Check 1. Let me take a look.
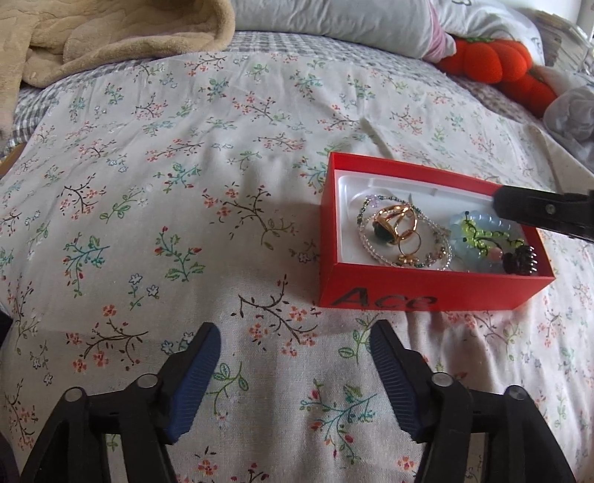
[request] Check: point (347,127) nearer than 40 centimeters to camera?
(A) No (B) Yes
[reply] (B)
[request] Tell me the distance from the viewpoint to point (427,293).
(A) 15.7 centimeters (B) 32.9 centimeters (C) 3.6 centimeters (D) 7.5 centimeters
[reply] (A)
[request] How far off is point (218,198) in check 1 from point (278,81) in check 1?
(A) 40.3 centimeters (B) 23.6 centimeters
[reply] (B)
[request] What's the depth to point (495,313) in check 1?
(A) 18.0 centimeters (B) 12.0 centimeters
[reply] (A)
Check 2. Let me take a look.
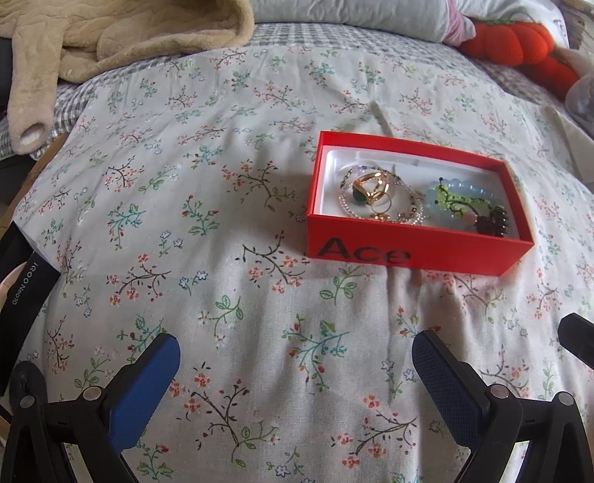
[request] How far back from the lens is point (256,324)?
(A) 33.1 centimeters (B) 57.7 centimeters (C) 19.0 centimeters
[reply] (C)
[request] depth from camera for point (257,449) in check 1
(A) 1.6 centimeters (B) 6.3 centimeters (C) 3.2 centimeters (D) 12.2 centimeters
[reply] (D)
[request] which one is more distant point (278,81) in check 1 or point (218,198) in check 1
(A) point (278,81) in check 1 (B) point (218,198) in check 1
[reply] (A)
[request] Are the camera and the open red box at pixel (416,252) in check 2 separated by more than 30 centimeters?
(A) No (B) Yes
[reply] (A)
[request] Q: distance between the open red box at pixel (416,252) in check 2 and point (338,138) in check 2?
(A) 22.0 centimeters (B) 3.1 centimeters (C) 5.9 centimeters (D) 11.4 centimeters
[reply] (D)
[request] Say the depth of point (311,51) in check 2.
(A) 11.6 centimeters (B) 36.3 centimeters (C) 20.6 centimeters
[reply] (B)
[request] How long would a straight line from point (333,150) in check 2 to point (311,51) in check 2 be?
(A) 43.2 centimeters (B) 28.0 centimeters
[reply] (B)
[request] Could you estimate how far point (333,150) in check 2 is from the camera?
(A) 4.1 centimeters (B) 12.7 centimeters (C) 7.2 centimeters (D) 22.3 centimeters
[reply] (D)
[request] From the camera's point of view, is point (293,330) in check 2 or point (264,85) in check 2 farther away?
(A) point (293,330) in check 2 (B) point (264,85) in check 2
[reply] (B)
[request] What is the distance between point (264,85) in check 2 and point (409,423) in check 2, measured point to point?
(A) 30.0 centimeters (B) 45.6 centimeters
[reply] (B)
